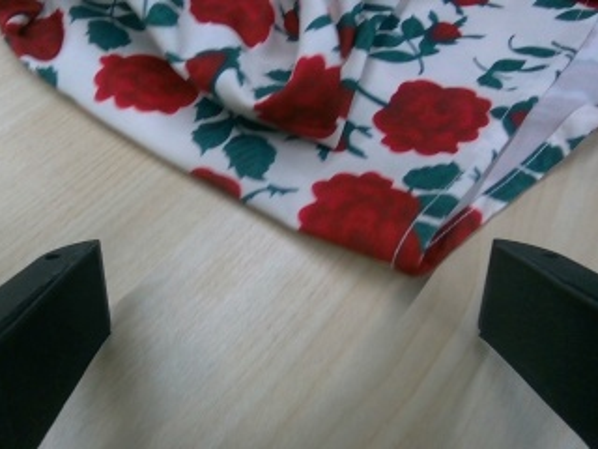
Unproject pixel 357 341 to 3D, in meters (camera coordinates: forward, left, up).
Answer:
(0.102, -0.014, -0.029)

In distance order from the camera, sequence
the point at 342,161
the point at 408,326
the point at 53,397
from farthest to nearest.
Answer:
the point at 342,161
the point at 408,326
the point at 53,397

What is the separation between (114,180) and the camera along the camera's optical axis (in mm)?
118

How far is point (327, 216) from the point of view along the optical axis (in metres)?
0.114

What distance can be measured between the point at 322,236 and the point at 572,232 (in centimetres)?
7.4

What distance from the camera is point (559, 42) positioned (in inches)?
6.50

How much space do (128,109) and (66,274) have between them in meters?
0.076

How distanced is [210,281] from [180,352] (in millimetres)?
19

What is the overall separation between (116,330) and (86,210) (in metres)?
0.038

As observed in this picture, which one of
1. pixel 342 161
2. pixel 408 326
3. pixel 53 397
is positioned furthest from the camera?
pixel 342 161

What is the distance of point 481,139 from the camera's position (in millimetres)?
137

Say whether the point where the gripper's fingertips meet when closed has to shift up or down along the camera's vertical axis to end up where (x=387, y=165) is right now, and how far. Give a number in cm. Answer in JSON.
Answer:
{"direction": "up", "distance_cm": 2.6}

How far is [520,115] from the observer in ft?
0.473

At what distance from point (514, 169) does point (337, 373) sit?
0.087m

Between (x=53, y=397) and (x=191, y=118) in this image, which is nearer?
(x=53, y=397)

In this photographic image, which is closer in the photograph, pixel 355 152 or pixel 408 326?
pixel 408 326

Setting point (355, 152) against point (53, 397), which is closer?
point (53, 397)

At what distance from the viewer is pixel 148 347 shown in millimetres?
96

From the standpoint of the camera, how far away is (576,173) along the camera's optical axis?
0.446 ft

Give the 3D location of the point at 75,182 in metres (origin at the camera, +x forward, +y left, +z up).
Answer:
(0.116, 0.067, 0.013)

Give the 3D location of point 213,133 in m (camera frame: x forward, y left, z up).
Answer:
(0.126, 0.027, 0.029)

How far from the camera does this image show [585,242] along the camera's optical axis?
123mm

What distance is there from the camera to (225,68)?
116mm

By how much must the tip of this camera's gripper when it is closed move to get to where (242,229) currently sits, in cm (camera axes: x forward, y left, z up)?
(0.0, 1.5, 0.6)

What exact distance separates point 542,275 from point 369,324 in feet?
0.139

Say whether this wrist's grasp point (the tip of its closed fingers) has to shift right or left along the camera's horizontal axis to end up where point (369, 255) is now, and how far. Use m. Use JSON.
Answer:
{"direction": "right", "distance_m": 0.019}

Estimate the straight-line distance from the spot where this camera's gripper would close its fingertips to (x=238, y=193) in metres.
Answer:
0.024
